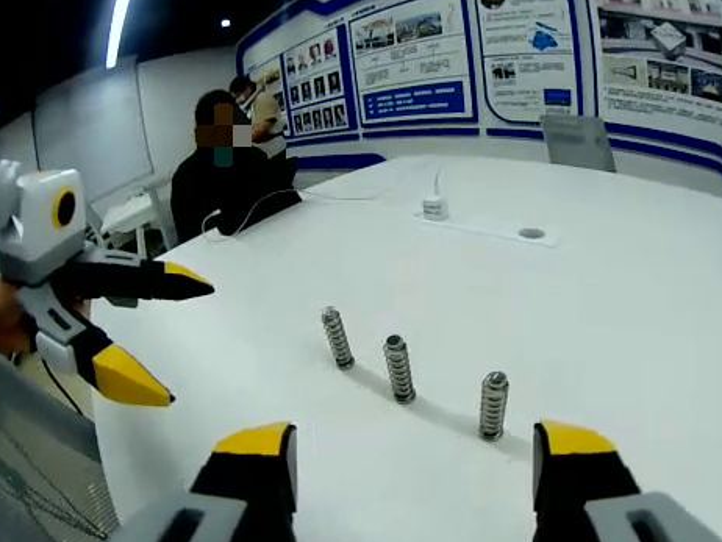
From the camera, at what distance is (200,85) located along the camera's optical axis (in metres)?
3.790

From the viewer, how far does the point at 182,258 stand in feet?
2.096

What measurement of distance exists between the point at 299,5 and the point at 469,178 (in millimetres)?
3387

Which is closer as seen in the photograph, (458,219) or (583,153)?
(458,219)

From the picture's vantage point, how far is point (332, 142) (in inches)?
129.63

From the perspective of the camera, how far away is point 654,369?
181 mm

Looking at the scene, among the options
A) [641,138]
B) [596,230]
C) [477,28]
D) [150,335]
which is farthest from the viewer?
[477,28]

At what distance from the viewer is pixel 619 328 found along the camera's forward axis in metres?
0.235

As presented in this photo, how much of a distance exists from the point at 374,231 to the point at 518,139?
6.292 ft

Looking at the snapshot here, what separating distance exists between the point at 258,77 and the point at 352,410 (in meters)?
4.580

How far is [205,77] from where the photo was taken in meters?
3.795

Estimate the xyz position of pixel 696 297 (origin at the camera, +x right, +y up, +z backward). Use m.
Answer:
(0.381, -0.031, -0.228)

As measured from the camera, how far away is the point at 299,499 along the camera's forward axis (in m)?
0.172

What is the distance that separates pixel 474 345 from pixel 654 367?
16.6cm

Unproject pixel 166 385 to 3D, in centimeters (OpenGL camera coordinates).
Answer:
(-21.2, -11.7, -29.1)

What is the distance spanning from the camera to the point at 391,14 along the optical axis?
2.075 m

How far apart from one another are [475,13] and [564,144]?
1.348m

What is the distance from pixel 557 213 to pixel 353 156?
2.896 metres

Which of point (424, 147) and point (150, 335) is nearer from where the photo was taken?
point (150, 335)

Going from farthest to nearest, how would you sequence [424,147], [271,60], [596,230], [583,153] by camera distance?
[271,60] > [424,147] > [583,153] > [596,230]

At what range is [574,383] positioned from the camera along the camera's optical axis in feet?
0.666

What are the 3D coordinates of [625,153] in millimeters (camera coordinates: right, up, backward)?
(1571, 737, -1420)

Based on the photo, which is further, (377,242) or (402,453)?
(377,242)
